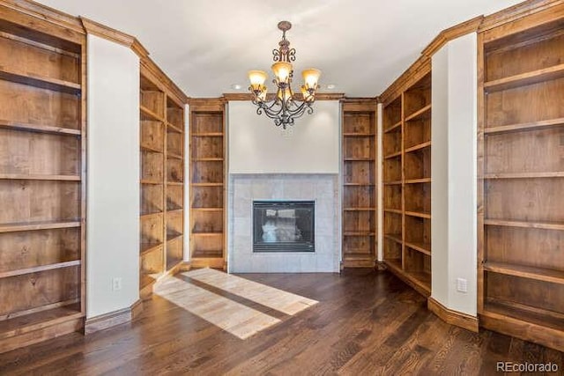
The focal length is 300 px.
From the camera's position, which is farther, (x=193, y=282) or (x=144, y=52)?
(x=193, y=282)

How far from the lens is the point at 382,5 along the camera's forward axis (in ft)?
7.53

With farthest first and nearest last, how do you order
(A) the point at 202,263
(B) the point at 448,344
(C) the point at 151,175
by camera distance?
(A) the point at 202,263 > (C) the point at 151,175 > (B) the point at 448,344

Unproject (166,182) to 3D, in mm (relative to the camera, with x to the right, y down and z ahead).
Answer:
(-1546, -71, 3980)

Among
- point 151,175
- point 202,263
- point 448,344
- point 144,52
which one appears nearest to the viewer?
point 448,344

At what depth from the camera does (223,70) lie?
11.6ft

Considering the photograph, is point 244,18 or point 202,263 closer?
point 244,18

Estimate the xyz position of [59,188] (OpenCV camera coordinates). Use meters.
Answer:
(-2.03, 0.01, 2.72)

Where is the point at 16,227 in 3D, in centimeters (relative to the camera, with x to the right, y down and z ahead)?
(-207, 31, 232)

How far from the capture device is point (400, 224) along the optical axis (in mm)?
4605

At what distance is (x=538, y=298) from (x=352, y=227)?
2.56 meters

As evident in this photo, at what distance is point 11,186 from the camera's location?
2.50m

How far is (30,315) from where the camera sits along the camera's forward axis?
99.7 inches

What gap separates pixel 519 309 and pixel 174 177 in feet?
14.4

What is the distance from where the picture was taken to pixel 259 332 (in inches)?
101

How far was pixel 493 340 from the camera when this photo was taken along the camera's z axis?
242 cm

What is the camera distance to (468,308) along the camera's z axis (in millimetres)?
2633

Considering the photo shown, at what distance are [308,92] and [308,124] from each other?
1849mm

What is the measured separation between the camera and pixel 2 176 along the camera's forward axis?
2268mm

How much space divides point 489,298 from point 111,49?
4.22 metres

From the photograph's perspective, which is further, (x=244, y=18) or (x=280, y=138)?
(x=280, y=138)

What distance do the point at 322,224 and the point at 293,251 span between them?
1.97 ft

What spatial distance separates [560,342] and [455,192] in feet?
4.35
